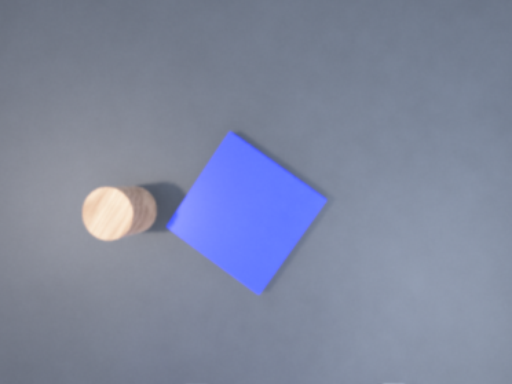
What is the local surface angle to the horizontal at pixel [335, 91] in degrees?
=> 0°
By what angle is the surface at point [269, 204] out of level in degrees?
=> 0°
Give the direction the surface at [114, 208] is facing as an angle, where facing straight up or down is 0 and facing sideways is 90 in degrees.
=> 0°
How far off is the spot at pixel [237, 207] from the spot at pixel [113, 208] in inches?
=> 3.9 inches
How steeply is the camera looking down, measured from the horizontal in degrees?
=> 79°
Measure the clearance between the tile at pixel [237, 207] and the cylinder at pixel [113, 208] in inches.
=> 0.6 inches
